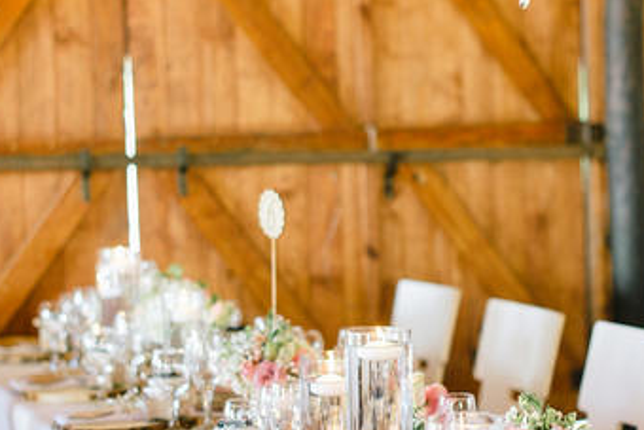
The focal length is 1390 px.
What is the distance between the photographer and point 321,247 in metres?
6.50

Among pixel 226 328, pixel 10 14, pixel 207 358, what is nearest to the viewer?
pixel 207 358

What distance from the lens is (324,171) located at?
6.49 metres

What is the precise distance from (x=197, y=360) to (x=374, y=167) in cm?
281

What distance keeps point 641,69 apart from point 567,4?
53cm

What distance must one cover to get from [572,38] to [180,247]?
220cm

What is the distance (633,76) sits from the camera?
21.5ft

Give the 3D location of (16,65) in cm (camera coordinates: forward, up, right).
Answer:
(612, 65, -132)

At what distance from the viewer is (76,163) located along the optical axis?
6145 millimetres

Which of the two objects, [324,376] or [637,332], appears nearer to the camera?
[324,376]

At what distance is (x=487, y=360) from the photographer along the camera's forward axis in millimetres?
5018

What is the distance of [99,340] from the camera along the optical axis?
4.71m

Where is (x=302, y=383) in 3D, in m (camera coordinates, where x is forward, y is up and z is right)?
(3.08, -0.37, -0.04)

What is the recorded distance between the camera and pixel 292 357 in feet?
12.4

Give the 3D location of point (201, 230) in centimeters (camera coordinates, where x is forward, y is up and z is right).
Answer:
(632, -7, -54)

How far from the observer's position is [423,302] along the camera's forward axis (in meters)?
5.59

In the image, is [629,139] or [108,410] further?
[629,139]

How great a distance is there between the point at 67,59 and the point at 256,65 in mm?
848

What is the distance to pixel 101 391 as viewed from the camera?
4449 mm

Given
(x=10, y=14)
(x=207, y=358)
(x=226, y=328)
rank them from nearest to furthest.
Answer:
(x=207, y=358) < (x=226, y=328) < (x=10, y=14)

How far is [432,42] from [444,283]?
1154 millimetres

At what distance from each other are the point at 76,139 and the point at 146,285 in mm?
1319

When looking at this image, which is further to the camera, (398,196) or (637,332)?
(398,196)
